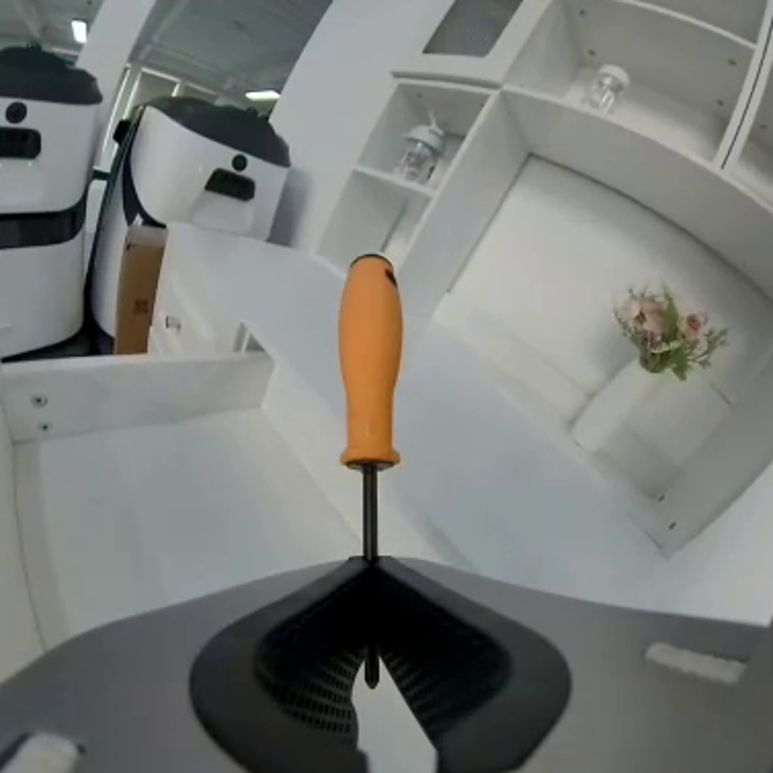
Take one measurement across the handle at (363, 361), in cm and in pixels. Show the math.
Actual size ≈ 2.3 cm
Edges: (339, 361), (398, 361)
Size in pixels = 398 − 339 = 59 px
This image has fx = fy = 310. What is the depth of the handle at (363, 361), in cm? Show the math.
Depth = focal length × actual size ÷ size in pixels = 310 × 2.3 ÷ 59 = 12.1 cm
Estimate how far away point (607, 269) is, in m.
0.53
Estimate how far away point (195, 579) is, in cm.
21.6
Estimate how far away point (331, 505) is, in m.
0.34
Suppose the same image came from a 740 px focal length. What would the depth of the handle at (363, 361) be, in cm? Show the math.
Depth = focal length × actual size ÷ size in pixels = 740 × 2.3 ÷ 59 = 28.8 cm
